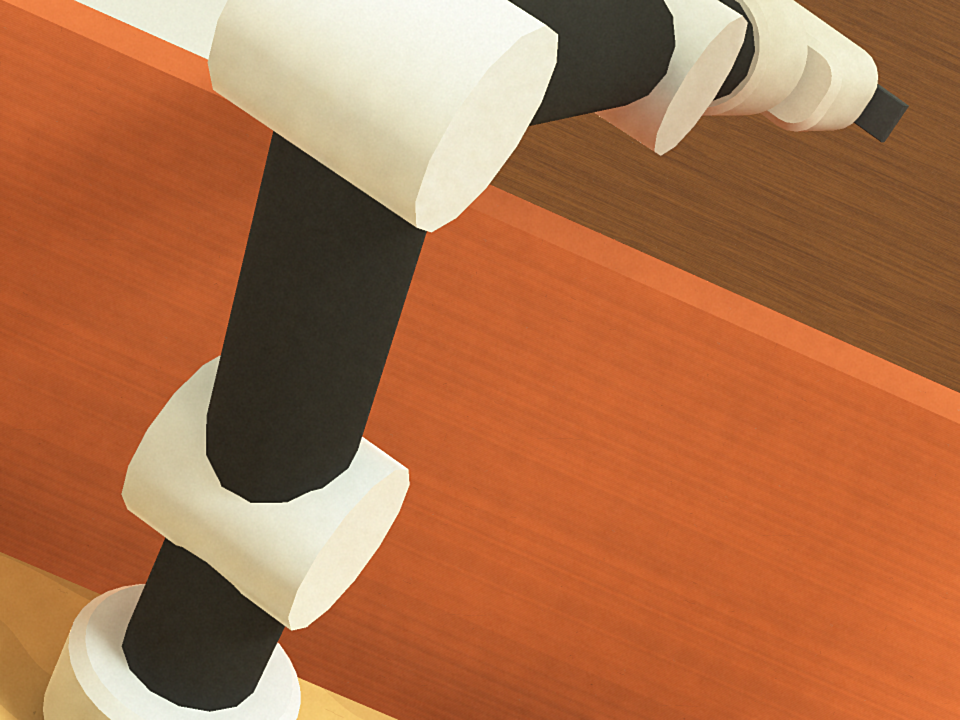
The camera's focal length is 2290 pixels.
Between pixel <368, 18> and pixel <143, 566>, the one that lies farther from the camera is pixel <143, 566>.
The nearer to the camera, of pixel <310, 574> and pixel <427, 77>, is pixel <427, 77>.
The distance separating pixel <189, 684> and pixel <427, 77> is roughly 24.1 centimeters.
